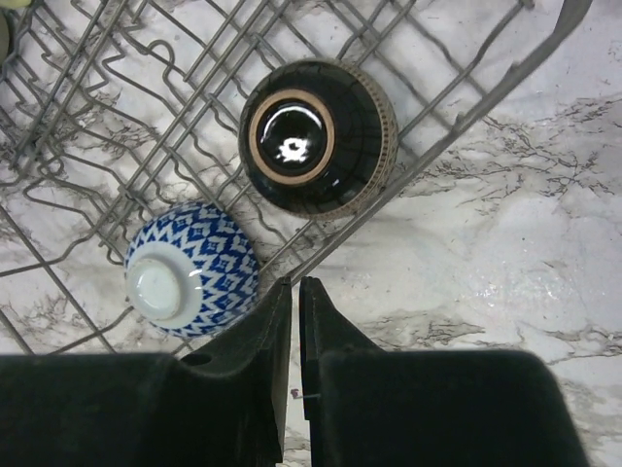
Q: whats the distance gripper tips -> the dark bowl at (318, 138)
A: About 102 mm
